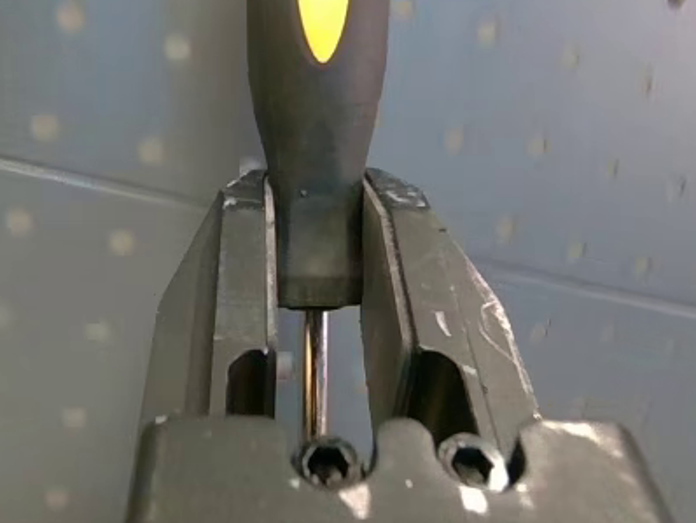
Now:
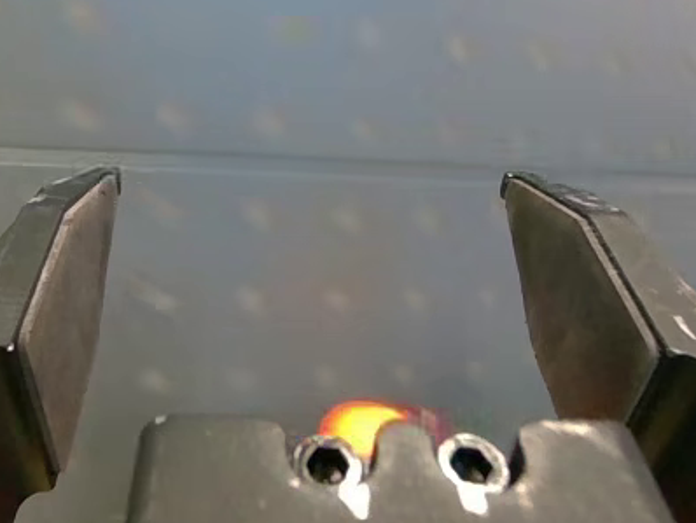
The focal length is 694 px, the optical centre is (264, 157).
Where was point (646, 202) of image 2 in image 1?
[679, 325]
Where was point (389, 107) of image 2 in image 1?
[460, 194]
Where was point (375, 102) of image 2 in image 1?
[448, 186]
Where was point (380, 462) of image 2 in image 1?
on the gripper
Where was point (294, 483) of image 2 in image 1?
on the gripper
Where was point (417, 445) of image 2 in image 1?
on the gripper
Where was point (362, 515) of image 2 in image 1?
on the gripper
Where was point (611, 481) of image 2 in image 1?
on the gripper
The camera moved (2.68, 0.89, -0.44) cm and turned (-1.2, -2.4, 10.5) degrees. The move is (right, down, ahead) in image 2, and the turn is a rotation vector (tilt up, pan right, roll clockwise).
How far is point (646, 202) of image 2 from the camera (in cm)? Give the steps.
Same point in image 1: (679, 325)
Lens distortion: too large to triangulate
Depth by eye ~ 21.1 cm
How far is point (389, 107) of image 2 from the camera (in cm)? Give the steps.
Same point in image 1: (460, 194)
Lens distortion: small
Corrected for the turn = (460, 194) rotated by (1.2, 2.4, -10.5) degrees = (494, 140)
Parallax in x = 494 - 389 = 105 px
Pixels from centre = 494 - 264 = 230 px
Depth = (focal length * move right - pixels from centre * move ahead) / parallax = (694 * 2.68 - 230 * (-0.44)) / 105 = (1859.92 - (-101.2)) / 105 = 1961.12 / 105 = 18.7 cm
